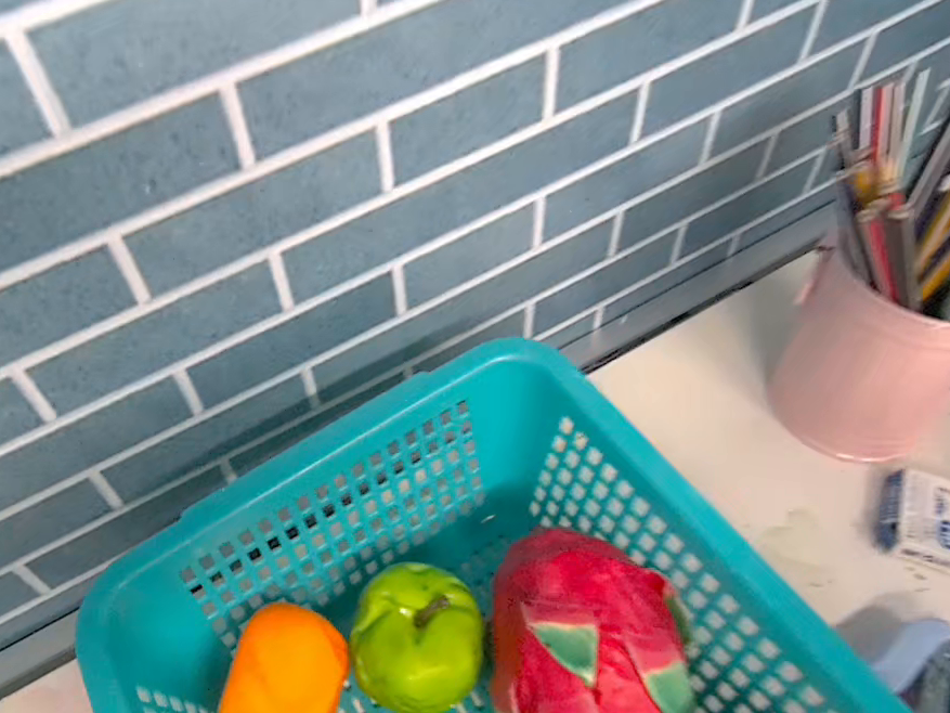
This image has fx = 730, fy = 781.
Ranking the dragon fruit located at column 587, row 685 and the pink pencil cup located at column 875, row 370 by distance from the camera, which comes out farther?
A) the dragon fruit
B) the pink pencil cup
B) the pink pencil cup
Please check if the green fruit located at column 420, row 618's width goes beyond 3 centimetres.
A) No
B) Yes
B) Yes
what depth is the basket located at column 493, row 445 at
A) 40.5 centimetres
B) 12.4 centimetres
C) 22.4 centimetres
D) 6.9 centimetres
A) 40.5 centimetres
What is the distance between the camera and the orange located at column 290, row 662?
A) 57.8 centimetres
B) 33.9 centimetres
B) 33.9 centimetres
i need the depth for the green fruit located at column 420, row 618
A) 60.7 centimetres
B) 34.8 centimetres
B) 34.8 centimetres
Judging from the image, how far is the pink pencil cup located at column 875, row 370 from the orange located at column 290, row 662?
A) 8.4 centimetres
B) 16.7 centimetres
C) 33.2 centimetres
C) 33.2 centimetres
